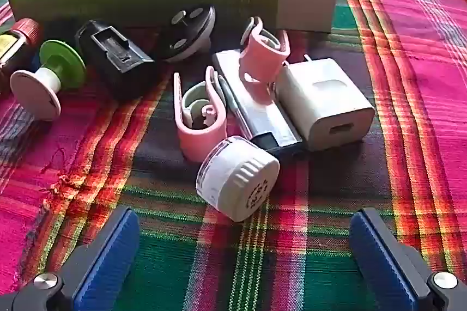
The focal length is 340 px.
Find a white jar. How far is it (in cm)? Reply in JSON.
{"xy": [236, 171], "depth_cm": 10.9}
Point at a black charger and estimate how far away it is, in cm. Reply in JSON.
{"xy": [122, 60], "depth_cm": 16.3}
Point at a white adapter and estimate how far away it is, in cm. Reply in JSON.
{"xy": [326, 98], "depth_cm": 14.1}
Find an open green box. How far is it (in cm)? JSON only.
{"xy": [157, 0], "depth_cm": 20.2}
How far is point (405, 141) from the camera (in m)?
0.148
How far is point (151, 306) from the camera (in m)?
0.100
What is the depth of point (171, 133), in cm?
15.4
